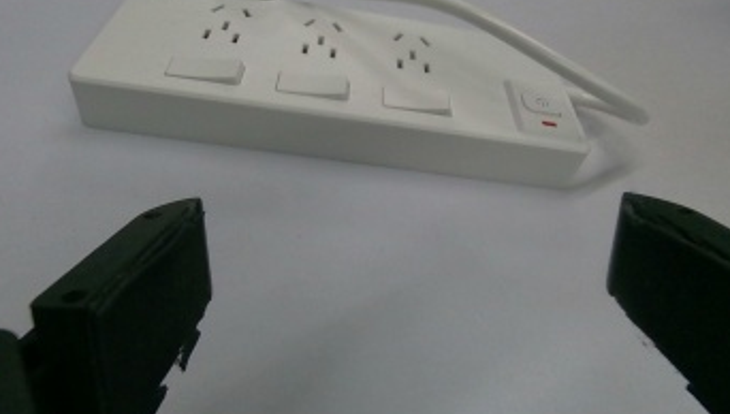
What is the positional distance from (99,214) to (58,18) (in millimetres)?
138

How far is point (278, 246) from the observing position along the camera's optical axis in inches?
6.66

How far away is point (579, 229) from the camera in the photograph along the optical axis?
0.652ft

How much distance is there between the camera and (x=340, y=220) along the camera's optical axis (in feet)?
0.594

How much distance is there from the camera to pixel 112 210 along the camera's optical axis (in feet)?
0.546

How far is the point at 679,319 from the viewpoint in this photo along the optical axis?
77 mm

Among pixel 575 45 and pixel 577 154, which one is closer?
pixel 577 154

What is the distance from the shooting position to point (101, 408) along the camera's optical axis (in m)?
0.062

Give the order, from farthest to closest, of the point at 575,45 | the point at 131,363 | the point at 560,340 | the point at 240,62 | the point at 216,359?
the point at 575,45
the point at 240,62
the point at 560,340
the point at 216,359
the point at 131,363

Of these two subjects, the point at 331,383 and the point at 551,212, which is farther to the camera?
the point at 551,212

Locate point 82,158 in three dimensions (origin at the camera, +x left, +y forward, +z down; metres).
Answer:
(0.111, 0.179, -0.019)

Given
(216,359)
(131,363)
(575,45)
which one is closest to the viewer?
(131,363)

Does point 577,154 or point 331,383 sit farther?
point 577,154

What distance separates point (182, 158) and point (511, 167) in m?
0.139

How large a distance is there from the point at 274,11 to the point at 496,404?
0.195 m

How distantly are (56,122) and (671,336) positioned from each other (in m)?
0.218

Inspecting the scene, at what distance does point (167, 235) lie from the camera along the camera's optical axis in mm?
77

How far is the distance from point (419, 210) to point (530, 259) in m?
0.048

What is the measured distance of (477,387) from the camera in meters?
0.148

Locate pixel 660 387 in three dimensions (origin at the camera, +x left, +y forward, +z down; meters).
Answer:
(-0.100, 0.158, 0.061)

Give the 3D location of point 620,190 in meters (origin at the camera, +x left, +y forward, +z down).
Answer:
(-0.121, 0.219, -0.008)

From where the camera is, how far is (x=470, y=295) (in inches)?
6.66

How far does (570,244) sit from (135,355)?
0.172 meters
